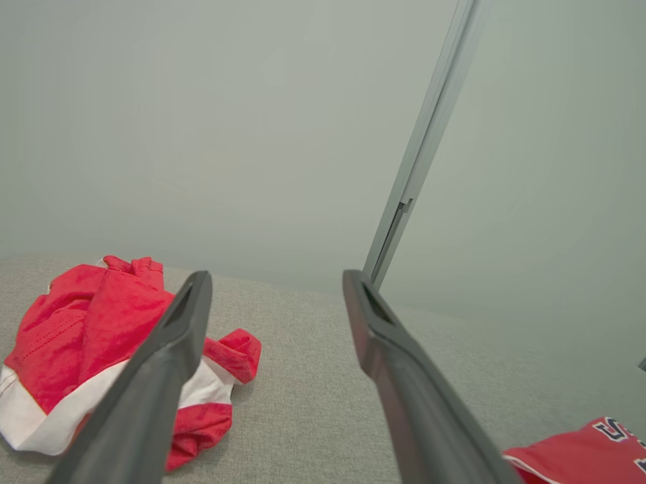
Q1. From where this photo was taken, how far away is the surface at <591, 464>?
A1. Approximately 26.4 cm.

Q2. Identify the one closer to the camera: the surface at <581, 28> or the surface at <288, 37>.
A2. The surface at <288, 37>.

Q3. The surface at <28, 37> is how far from the camera?
A3. Approximately 51.0 cm.

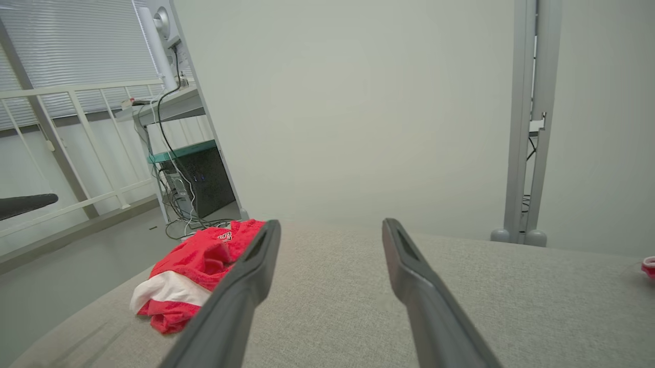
Q4. From where this photo was taken, how far away is the surface at <136, 216>?
A4. Approximately 165.0 cm.

Q5. Identify the one closer to the camera: the surface at <428, 20> or the surface at <279, 45>.
A5. The surface at <428, 20>.

Q6. The surface at <288, 77> is how far from the camera?
A6. Approximately 74.6 cm.

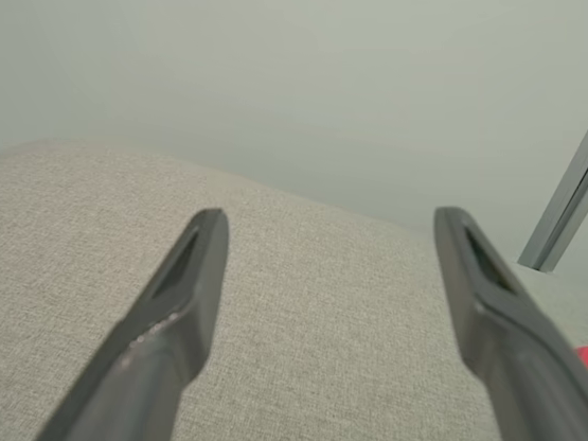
Q7. From where this photo was taken, how far away is the surface at <576, 286>?
A7. Approximately 51.3 cm.

Q8. Identify the one closer to the camera: the surface at <582, 30> or the surface at <308, 280>.
A8. The surface at <308, 280>.

Q9. The surface at <57, 362> is how far from the camera?
A9. Approximately 27.5 cm.

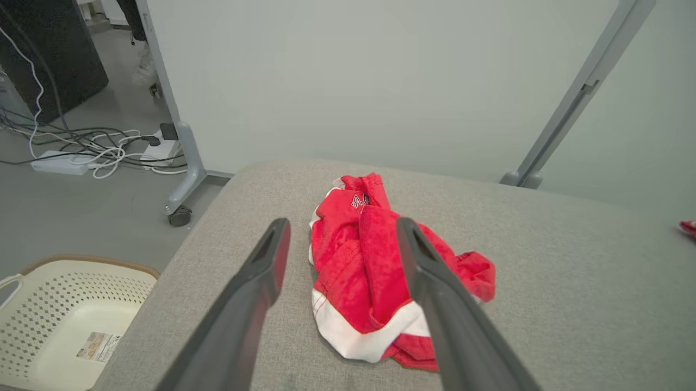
Q10. From where this photo was taken, how far away is the surface at <367, 47>?
A10. Approximately 58.1 cm.

Q11. Identify the one closer to the camera: the surface at <576, 337> or the surface at <129, 193>.
A11. The surface at <576, 337>.

Q12. The surface at <376, 151> is how far from the camera?
A12. Approximately 75.2 cm.

